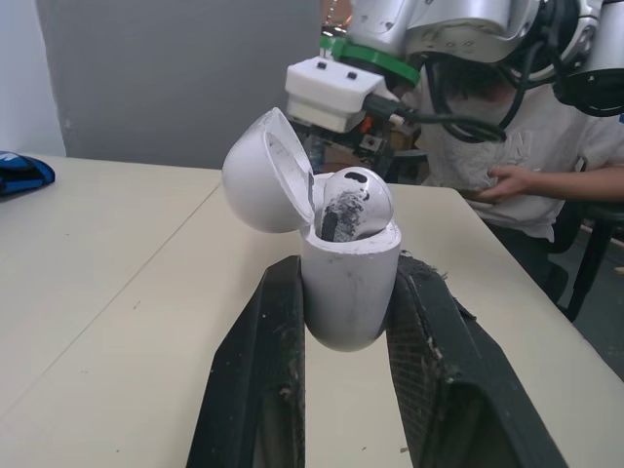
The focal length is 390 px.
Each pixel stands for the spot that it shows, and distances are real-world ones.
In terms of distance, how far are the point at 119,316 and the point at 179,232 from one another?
15.3 cm

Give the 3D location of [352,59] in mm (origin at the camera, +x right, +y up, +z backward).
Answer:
(27, 116, -253)

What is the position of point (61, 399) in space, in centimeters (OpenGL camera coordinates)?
(-14.7, -9.6, -22.4)

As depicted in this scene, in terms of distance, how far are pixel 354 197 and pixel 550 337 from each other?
0.306 m

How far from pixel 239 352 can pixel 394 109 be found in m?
0.202

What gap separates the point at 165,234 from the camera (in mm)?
427

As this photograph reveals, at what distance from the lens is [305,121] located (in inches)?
9.35

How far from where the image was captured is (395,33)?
250 mm

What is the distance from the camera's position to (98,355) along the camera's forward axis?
0.256 metres

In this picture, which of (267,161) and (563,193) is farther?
(563,193)

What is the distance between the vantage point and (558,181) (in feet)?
2.834

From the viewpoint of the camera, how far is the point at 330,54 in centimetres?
26.1

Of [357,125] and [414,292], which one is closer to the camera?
[414,292]

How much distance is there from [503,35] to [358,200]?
24.2cm

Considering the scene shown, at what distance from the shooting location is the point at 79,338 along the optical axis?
0.886ft

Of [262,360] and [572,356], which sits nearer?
[262,360]

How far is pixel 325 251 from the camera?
2.85 inches
